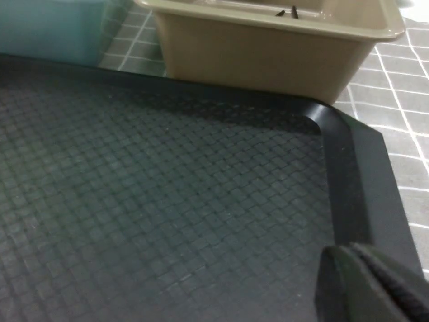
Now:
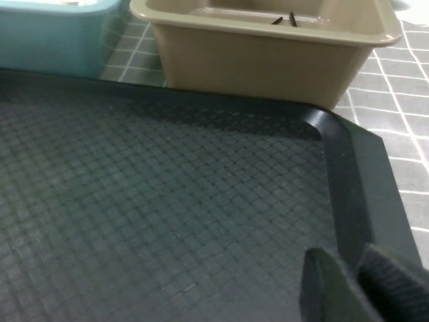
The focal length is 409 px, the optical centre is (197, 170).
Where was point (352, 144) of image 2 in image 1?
[352, 139]
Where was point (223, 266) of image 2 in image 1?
[219, 257]
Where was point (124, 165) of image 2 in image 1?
[122, 155]
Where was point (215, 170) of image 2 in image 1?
[213, 161]
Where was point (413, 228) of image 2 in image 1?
[410, 224]
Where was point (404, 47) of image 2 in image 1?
[405, 44]
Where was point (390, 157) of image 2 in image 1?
[390, 153]
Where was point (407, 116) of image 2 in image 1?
[406, 112]
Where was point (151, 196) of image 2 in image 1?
[149, 186]
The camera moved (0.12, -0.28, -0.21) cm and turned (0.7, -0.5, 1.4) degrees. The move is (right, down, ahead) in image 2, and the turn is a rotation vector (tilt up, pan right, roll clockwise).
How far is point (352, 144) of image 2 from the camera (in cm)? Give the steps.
In image 1: (352, 139)
Lens distortion: small
With the camera's turn undone = (352, 139) rotated by (-0.7, 0.5, -1.4) degrees = (355, 140)
Disparity in y = 140 − 144 = -4 px, too small to triangulate
Depth ≈ 32.5 cm
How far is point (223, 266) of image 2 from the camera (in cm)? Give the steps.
In image 1: (219, 257)
Lens distortion: small
With the camera's turn undone = (219, 257) rotated by (-0.7, 0.5, -1.4) degrees = (225, 262)
Disparity in y = 262 − 266 = -4 px, too small to triangulate
Depth ≈ 25.8 cm
